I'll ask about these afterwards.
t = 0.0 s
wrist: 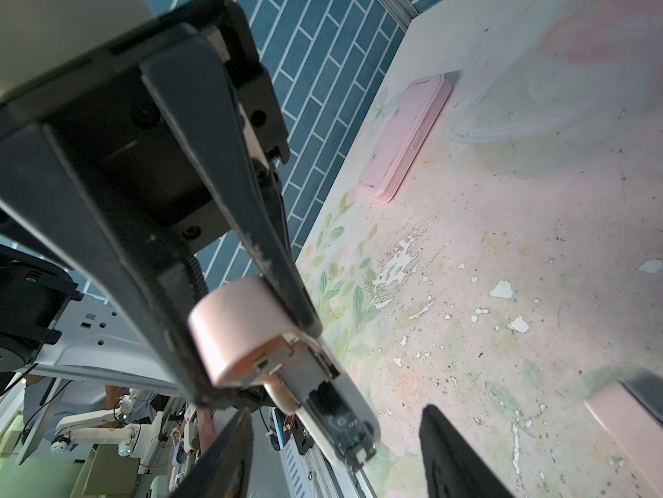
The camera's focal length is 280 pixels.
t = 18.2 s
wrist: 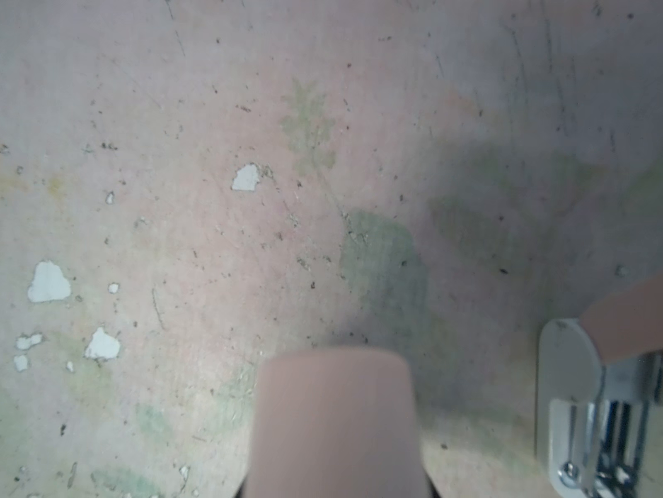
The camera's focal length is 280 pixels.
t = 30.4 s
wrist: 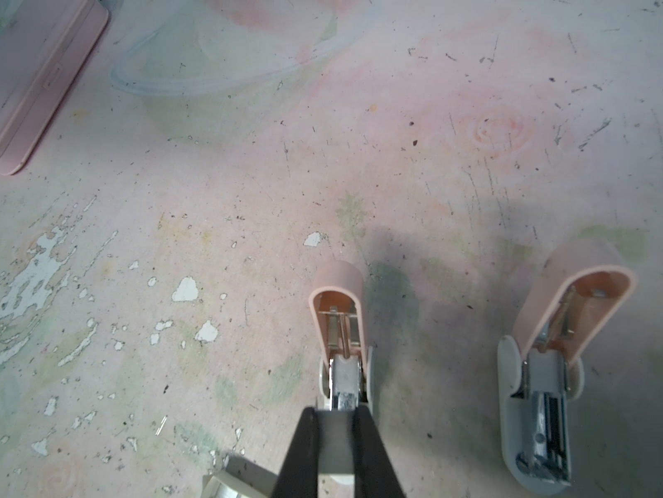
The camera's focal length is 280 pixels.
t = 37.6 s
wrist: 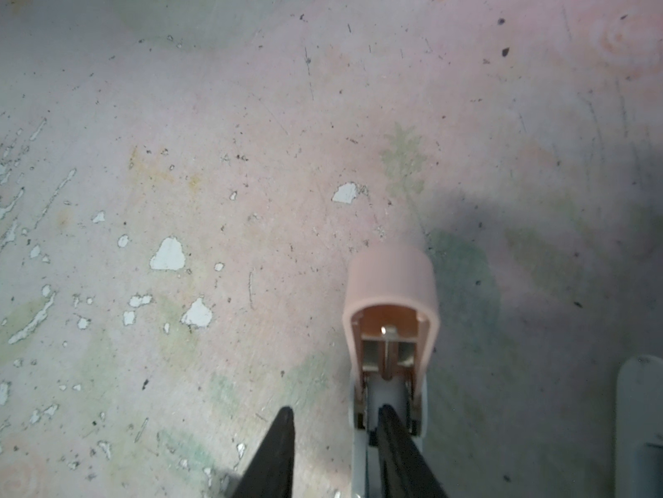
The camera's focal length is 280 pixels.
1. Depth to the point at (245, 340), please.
Roughly 5.4 inches from the viewpoint.
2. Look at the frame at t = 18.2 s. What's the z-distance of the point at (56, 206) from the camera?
4.8 inches from the camera.
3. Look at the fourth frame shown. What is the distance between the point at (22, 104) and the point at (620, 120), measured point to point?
Around 13.4 inches.
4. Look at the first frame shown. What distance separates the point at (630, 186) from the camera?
The point at (630, 186) sits about 9.0 inches away.
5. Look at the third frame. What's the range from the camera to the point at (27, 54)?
Somewhere near 11.2 inches.
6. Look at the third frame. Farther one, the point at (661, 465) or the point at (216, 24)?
It would be the point at (216, 24).
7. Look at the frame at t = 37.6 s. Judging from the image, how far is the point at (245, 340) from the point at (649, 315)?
roughly 6.6 inches
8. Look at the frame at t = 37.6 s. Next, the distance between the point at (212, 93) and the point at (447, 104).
Roughly 5.1 inches in a straight line.
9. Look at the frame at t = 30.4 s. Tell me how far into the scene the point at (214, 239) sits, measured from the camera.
The point at (214, 239) sits about 8.4 inches away.
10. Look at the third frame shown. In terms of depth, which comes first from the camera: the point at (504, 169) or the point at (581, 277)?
The point at (581, 277) is nearer.
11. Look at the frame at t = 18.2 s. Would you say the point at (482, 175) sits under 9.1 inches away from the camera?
yes
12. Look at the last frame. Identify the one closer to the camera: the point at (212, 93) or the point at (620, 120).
The point at (620, 120) sits closer.
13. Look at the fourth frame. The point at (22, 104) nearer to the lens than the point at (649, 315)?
no
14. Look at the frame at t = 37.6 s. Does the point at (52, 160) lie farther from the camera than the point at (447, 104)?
yes
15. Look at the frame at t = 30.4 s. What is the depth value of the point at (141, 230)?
Estimated at 9.1 inches.
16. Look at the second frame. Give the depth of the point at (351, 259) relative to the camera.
About 4.4 inches from the camera.
